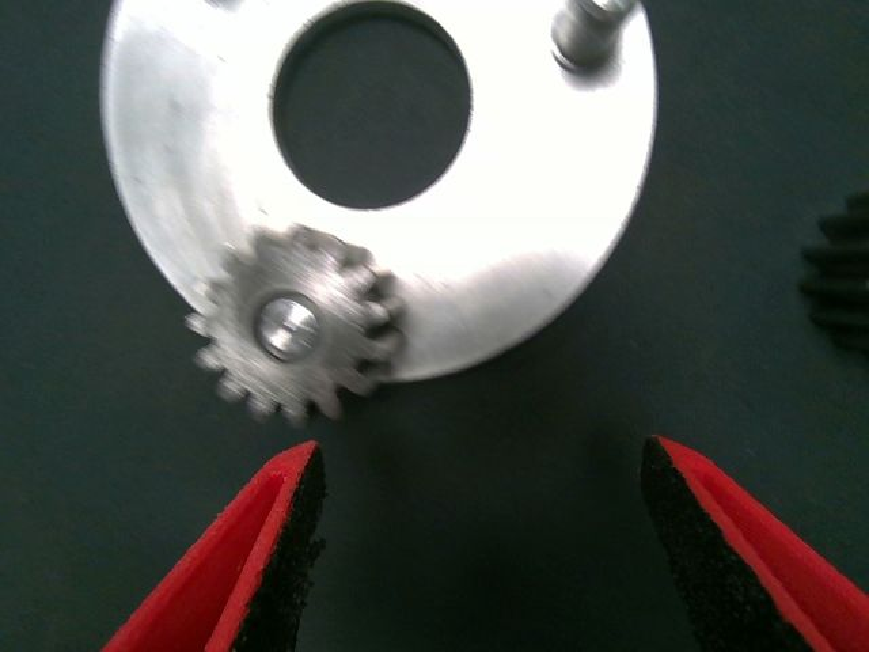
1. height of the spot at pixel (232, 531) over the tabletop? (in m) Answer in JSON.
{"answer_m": 0.07}
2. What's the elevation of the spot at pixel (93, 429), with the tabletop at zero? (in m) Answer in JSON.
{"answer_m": 0.00}
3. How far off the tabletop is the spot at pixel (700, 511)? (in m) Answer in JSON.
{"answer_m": 0.06}
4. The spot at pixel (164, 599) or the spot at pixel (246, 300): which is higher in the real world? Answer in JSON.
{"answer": "spot at pixel (164, 599)"}
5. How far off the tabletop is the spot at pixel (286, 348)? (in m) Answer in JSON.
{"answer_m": 0.03}
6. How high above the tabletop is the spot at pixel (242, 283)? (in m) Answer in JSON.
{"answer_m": 0.03}
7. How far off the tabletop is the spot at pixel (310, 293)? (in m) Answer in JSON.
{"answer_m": 0.03}
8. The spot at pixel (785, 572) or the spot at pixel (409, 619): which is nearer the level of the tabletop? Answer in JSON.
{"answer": "spot at pixel (409, 619)"}
